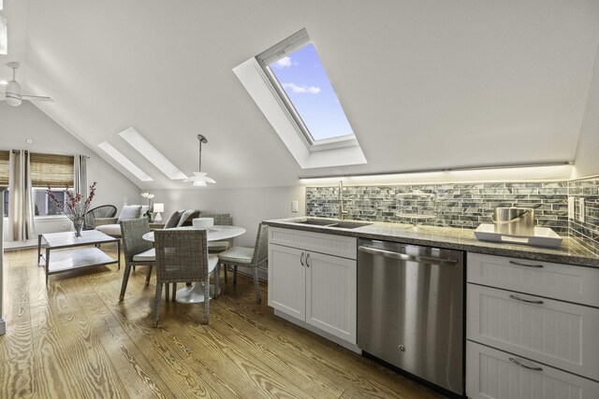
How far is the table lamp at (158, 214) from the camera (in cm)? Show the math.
Edges: (158, 203), (158, 222)
Physical span ~ 38.1 cm
Span in the image = 222 - 203 = 19 px
Focal length ~ 270 px
Distance from the camera = focal length * physical span / span in the image = 270 * 38.1 / 19 = 541.4 cm
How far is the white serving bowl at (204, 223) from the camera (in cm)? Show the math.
Edges: (192, 223), (214, 223)
Physical span ~ 25.4 cm
Span in the image = 214 - 192 = 22 px
Distance from the camera = focal length * physical span / span in the image = 270 * 25.4 / 22 = 311.7 cm
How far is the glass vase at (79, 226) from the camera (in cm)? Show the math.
Edges: (78, 217), (78, 237)
Physical span ~ 30.0 cm
Span in the image = 237 - 217 = 20 px
Distance from the camera = focal length * physical span / span in the image = 270 * 30.0 / 20 = 405.0 cm
